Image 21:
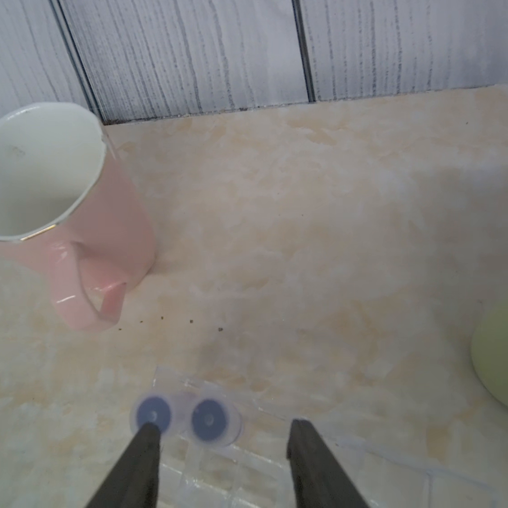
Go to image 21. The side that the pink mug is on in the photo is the left.
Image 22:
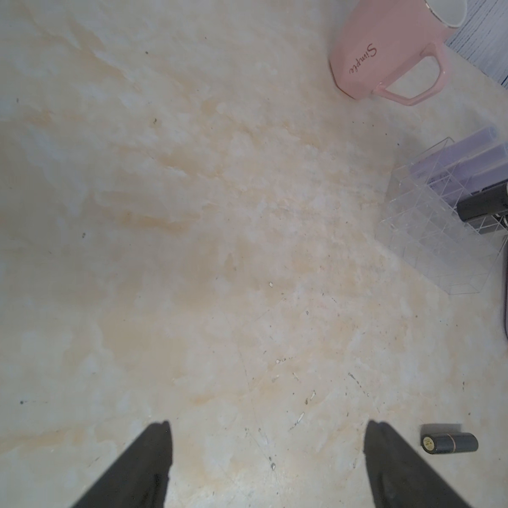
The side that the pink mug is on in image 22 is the right.
